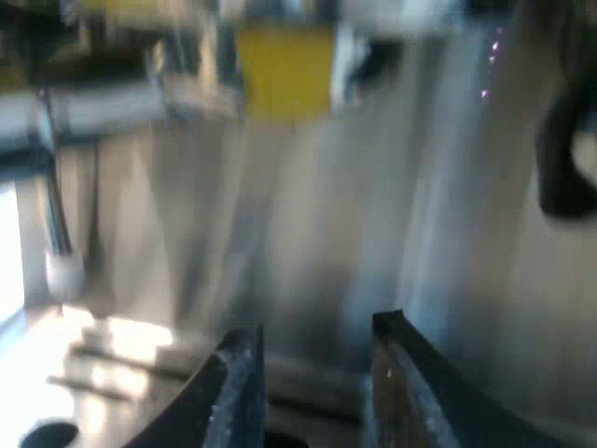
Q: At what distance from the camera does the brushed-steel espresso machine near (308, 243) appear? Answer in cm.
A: 20.1 cm
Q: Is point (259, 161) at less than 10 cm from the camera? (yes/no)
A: no
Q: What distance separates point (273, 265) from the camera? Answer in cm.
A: 20.8 cm
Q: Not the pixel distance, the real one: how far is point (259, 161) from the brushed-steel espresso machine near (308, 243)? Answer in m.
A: 0.034 m
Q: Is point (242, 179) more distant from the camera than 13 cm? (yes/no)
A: yes
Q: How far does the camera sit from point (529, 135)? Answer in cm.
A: 17.2 cm
